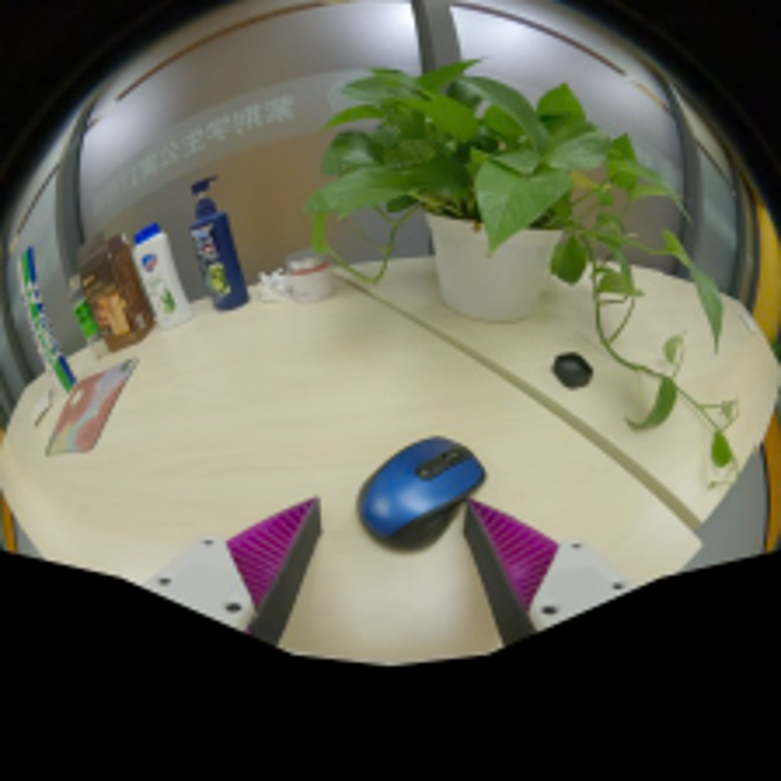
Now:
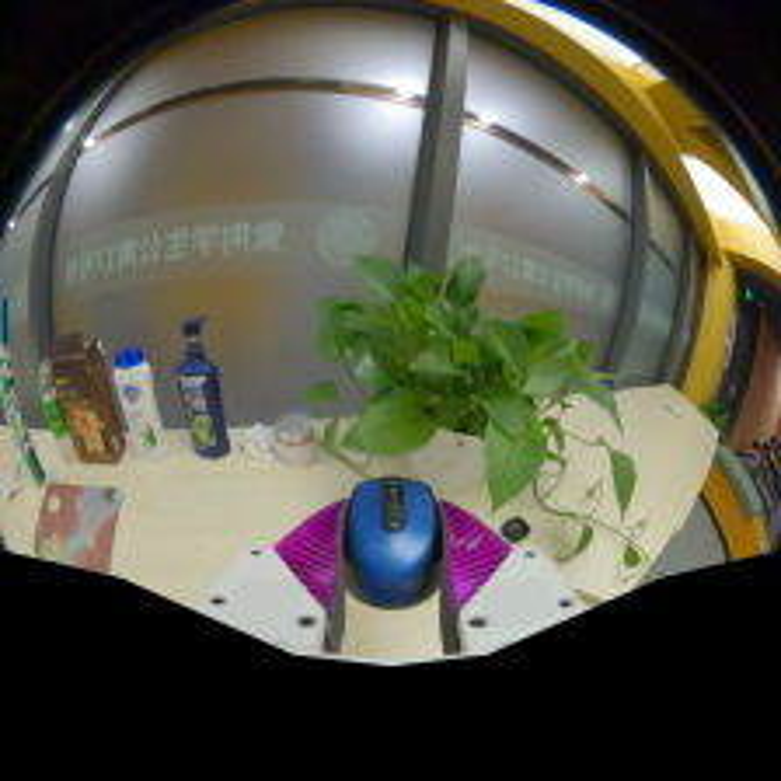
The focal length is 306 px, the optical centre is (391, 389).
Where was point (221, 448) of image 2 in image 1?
[238, 297]
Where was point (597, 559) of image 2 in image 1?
[680, 444]
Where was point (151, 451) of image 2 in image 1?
[171, 316]
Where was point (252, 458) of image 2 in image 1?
[268, 301]
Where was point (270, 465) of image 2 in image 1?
[285, 305]
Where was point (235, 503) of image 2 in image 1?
[237, 341]
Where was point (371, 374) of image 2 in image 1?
[358, 161]
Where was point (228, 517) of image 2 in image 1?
[225, 354]
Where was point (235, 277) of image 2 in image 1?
[252, 148]
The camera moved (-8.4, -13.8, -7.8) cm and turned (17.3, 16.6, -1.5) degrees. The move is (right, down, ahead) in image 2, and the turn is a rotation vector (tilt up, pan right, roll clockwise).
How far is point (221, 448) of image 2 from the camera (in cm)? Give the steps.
In image 1: (238, 297)
Lens distortion: too large to triangulate
Depth by eye ≈ 46.6 cm
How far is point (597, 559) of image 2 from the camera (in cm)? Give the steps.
In image 1: (680, 444)
Lens distortion: too large to triangulate
Depth by eye ≈ 34.3 cm
